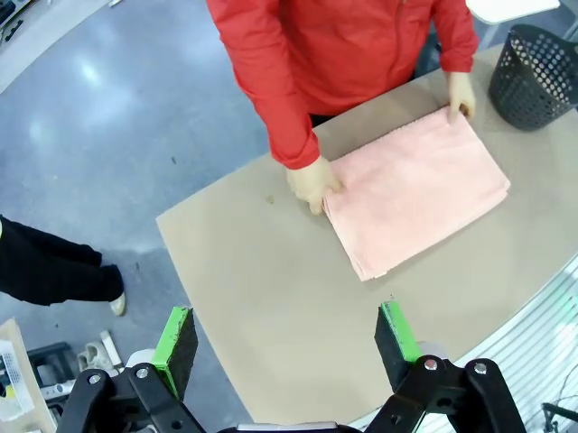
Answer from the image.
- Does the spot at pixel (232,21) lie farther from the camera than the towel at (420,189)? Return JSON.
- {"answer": false}
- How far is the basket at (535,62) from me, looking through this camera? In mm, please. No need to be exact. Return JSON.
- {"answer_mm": 637}
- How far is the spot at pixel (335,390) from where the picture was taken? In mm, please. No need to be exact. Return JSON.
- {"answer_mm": 601}
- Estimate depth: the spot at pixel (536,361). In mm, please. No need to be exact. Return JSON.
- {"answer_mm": 672}
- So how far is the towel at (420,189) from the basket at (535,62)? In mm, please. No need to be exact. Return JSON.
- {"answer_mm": 543}
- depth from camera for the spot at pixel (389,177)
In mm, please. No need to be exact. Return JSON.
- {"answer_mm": 662}
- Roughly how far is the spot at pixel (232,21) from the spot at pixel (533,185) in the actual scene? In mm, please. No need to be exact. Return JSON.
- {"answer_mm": 756}
